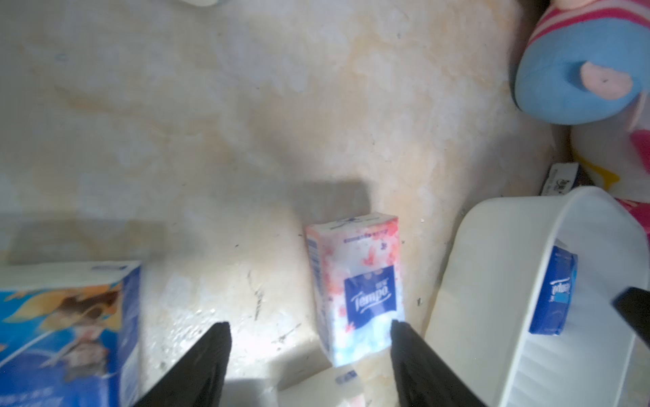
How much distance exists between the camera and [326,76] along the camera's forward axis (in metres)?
0.142

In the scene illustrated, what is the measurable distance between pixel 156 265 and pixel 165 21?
11.3 cm

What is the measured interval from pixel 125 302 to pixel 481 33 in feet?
0.962

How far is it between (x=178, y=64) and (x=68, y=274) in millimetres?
101

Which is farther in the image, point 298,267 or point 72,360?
point 298,267

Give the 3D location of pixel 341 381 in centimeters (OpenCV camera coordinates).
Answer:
(1.6, 10.5, 14.4)

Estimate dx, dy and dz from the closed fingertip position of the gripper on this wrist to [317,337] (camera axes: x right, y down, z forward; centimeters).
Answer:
(0.1, 3.3, 5.8)

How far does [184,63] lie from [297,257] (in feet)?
0.381

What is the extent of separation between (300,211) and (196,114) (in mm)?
75

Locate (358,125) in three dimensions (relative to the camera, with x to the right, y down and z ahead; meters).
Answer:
(0.029, -0.050, 0.153)

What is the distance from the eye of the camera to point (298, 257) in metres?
0.144

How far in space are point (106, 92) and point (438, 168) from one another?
0.210 m

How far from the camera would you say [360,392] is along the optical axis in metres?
0.140

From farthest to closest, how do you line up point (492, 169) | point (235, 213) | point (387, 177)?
1. point (492, 169)
2. point (387, 177)
3. point (235, 213)

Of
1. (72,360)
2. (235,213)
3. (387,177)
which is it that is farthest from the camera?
(387,177)

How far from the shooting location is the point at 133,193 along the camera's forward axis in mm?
111

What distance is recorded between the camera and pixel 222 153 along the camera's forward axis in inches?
4.88

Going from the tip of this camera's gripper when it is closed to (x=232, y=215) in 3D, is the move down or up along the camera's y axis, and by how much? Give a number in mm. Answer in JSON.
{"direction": "up", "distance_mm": 45}

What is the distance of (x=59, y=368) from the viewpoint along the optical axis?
0.082m

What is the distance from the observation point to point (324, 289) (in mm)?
124

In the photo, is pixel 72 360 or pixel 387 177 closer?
pixel 72 360

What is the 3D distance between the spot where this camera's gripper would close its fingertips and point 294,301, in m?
0.052

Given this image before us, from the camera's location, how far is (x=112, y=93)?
106 millimetres

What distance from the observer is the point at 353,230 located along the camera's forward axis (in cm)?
12.5

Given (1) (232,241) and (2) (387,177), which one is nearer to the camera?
(1) (232,241)

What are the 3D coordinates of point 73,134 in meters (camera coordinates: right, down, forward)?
(-0.109, -0.030, 0.102)

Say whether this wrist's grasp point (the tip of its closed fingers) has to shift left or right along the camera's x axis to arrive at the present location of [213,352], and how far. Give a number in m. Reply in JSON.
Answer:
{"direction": "left", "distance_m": 0.036}
